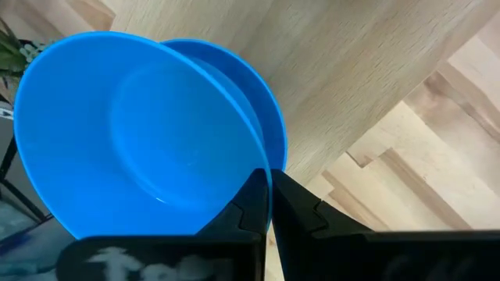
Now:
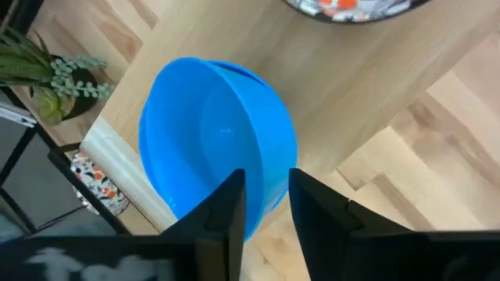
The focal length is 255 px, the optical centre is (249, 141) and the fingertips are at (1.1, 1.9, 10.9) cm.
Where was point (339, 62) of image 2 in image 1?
[344, 30]
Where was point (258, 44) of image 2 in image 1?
[248, 11]
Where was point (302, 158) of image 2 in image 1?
[306, 144]
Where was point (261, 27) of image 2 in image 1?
out of view
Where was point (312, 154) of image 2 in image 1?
[316, 139]
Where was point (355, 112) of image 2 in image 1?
[365, 88]
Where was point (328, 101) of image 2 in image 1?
[333, 77]
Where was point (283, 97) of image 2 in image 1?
[279, 76]
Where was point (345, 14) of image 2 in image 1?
out of view
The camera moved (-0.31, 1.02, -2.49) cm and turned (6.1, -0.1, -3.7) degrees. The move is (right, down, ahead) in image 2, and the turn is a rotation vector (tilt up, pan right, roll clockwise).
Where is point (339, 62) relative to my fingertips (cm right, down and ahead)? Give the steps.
In image 1: (344, 30)
Lens distortion: small
With the camera's turn undone = (344, 30) rotated by (-6.1, 0.1, 3.7) degrees = (347, 67)
Disparity in x = 347 - 339 = 8 px, too small to triangulate
Estimated depth ~ 18.9 cm
Right of the camera = (x - centre x) * depth / focal length = (339 - 249) * 18.9 / 255 = 6.7 cm
Down from the camera = (y - centre y) * depth / focal length = (62 - 141) * 18.9 / 255 = -5.9 cm
Offset = (right, down, depth) - fingertips = (6.7, -5.9, 18.9) - (1.1, 1.9, 10.9) = (5.6, -7.8, 8.0) cm
If I closed now, would that point be between the fingertips? no
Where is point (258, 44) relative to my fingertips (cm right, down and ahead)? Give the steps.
In image 1: (248, 11)
Lens distortion: small
With the camera's turn undone = (248, 11) rotated by (-6.1, 0.1, 3.7) degrees = (256, 44)
Disparity in x = 256 - 258 = -2 px, too small to triangulate
Estimated depth ~ 21.0 cm
Right of the camera = (x - centre x) * depth / focal length = (258 - 249) * 21.0 / 255 = 0.7 cm
Down from the camera = (y - centre y) * depth / focal length = (44 - 141) * 21.0 / 255 = -8.0 cm
Offset = (right, down, depth) - fingertips = (0.7, -8.0, 21.0) - (1.1, 1.9, 10.9) = (-0.4, -9.9, 10.1) cm
If I closed now, would that point be between the fingertips? no
